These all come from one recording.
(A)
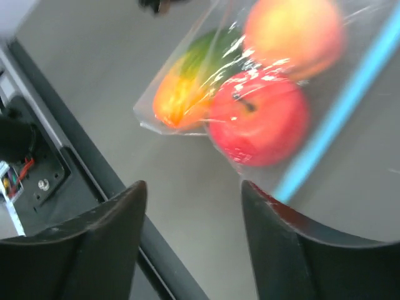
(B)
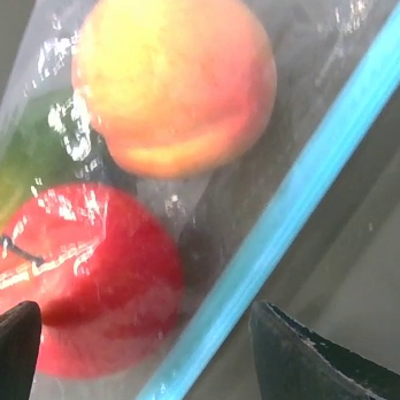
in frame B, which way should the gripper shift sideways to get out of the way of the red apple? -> right
